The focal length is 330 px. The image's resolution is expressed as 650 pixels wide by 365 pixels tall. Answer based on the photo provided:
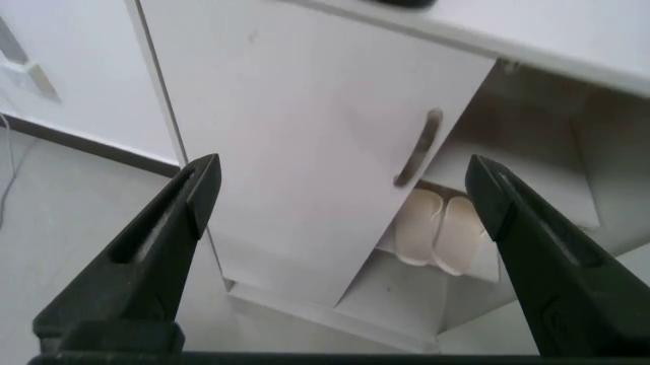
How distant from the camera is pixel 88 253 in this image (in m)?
0.889

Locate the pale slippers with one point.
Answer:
[441,233]

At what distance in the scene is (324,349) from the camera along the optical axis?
80.3 cm

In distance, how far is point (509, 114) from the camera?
0.525 meters
